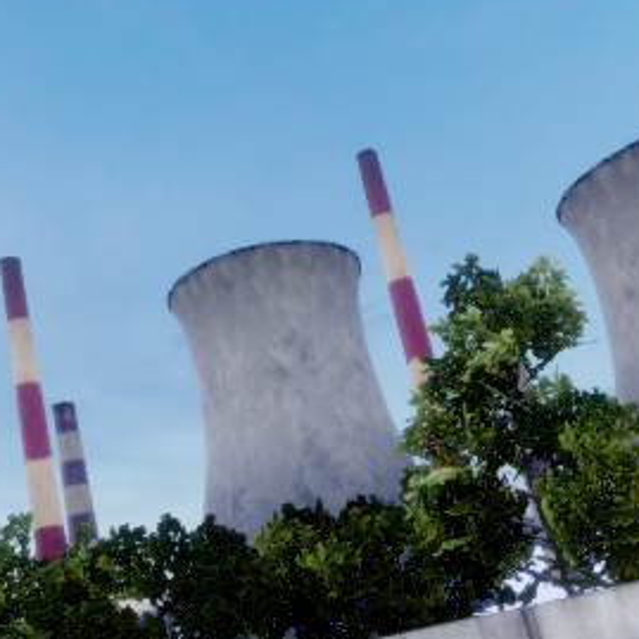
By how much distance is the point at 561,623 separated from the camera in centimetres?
1096

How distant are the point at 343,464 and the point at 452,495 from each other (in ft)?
214

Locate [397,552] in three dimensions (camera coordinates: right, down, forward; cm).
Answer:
(148, 448, 1371)

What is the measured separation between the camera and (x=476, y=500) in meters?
14.2

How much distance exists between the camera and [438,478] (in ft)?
45.9

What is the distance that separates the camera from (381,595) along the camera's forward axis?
13365mm

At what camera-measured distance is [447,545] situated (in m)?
14.4

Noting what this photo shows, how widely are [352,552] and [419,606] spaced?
161 centimetres

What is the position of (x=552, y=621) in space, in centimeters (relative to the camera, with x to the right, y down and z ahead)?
(357, 470, 1100)

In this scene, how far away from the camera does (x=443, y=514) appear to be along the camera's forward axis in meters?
13.9

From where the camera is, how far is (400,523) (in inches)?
606

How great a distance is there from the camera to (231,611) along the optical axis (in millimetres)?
14796

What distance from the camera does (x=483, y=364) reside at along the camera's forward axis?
1398 cm

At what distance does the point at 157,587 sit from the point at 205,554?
4.64 ft

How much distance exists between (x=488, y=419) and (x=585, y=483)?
2781mm

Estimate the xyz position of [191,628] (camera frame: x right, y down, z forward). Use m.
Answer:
(-3.00, 7.37, 16.93)

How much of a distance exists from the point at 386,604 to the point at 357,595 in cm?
58
